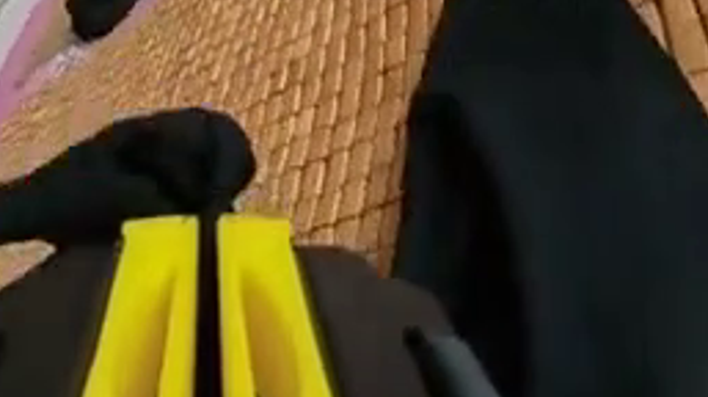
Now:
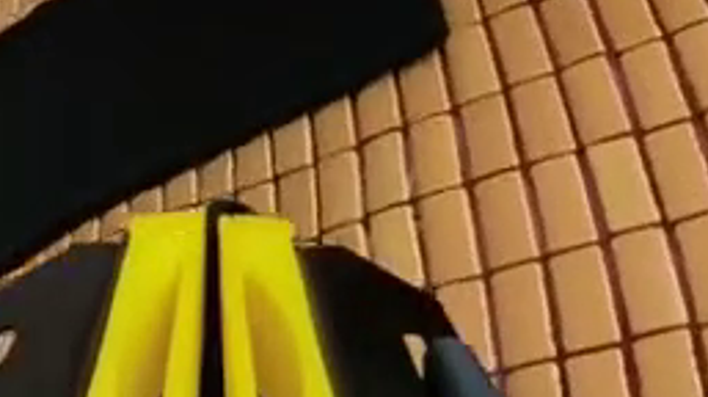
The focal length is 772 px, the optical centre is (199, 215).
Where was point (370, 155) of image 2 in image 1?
out of view
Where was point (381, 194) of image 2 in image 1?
out of view
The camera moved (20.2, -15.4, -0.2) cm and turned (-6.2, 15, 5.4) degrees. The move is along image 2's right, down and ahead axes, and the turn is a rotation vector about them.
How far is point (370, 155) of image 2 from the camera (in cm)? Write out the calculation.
Match in image 1: out of view, so can't triangulate
Depth by eye ≈ 39.0 cm
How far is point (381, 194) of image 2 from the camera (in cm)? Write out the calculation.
Match in image 1: out of view, so can't triangulate
Depth by eye ≈ 37.5 cm
